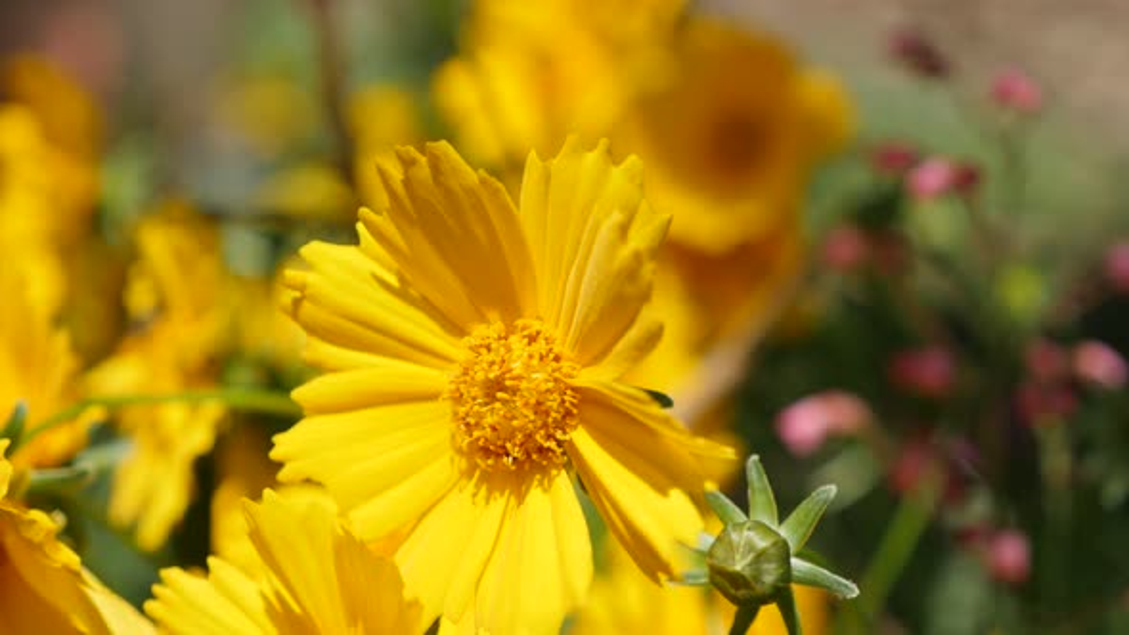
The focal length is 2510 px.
Prompt: How long is the yellow petal at <590, 245> physically? Tell me briefly.
Response: It's 2.0 cm long.

Prompt: Do you know how wide the yellow petal at <590, 245> is? Tell me briefly.
Response: About 1.2 cm.

Prompt: Does a 3 cm opening suffice to grasp the flower disk florets across its width?
Response: Yes

